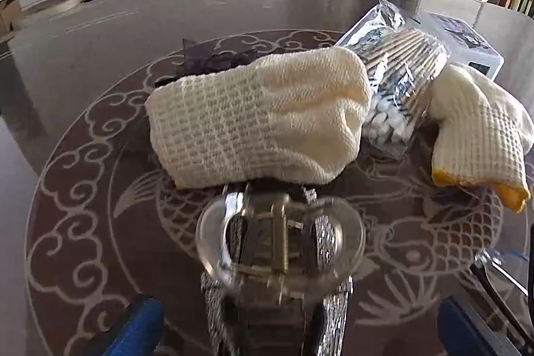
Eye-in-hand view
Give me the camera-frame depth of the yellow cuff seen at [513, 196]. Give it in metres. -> The yellow cuff seen at [513, 196] sits about 0.149 metres away.
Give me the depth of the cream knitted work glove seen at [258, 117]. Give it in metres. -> The cream knitted work glove seen at [258, 117] sits about 0.133 metres away.
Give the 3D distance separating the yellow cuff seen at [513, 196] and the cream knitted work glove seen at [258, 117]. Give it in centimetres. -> Close to 13.7 centimetres.
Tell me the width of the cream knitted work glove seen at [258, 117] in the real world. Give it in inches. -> It's about 2.1 inches across.
